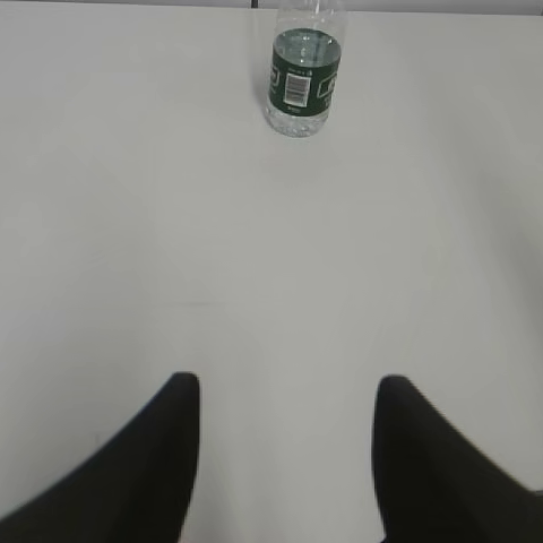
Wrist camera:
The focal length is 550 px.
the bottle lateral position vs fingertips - right by 19 mm
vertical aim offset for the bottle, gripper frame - up by 83 mm
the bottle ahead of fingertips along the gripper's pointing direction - 403 mm
